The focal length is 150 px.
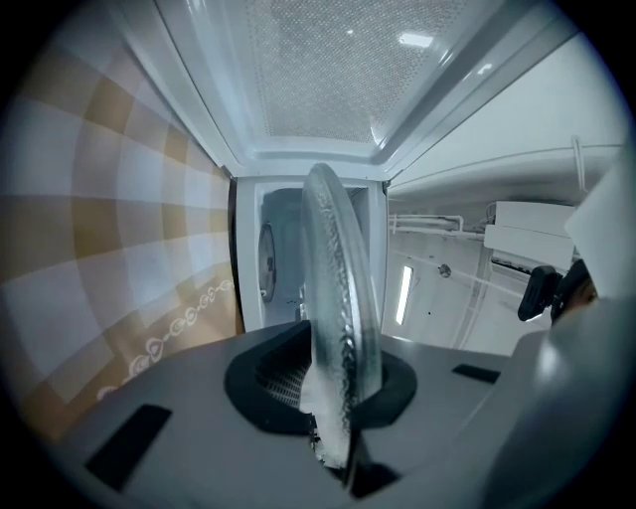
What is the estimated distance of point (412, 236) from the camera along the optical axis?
3.157 metres

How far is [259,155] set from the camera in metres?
0.149

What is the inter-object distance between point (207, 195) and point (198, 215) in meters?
0.029

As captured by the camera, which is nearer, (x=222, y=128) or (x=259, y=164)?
(x=222, y=128)

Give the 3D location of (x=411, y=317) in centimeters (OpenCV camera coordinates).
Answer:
(224.1, 154.3, 305.5)

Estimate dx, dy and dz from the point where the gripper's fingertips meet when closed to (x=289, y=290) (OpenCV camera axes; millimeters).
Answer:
(-98, 70, 364)

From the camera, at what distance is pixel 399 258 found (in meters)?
3.499

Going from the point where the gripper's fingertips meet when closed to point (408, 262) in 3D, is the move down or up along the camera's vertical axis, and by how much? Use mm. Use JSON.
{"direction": "down", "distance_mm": 191}

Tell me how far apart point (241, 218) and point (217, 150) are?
0.096 meters

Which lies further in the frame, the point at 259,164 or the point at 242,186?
the point at 242,186

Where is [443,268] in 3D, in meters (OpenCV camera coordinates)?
(1.764, 0.227, 1.729)

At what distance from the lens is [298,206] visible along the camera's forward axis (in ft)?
1.404

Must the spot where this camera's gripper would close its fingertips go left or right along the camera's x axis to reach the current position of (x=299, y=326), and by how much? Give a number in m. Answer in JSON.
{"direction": "left", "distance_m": 0.020}

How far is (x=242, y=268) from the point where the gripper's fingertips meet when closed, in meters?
0.154

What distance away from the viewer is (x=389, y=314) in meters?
3.530

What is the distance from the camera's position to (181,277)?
10.7 centimetres

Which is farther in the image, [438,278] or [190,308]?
[438,278]

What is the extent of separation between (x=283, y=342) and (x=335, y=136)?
0.601 feet

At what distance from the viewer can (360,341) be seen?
70mm

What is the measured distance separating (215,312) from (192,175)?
15.9cm

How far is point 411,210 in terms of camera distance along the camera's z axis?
2.709m

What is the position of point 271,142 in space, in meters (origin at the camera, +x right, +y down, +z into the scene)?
(-0.048, -0.117, 0.135)

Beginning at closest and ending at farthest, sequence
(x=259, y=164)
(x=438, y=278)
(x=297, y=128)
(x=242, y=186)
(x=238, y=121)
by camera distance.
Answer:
(x=238, y=121), (x=297, y=128), (x=259, y=164), (x=242, y=186), (x=438, y=278)

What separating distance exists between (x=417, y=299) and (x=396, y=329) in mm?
979

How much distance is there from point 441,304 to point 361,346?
341.9 centimetres

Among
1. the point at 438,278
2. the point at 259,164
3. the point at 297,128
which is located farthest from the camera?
the point at 438,278

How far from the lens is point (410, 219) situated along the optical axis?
228.9 centimetres
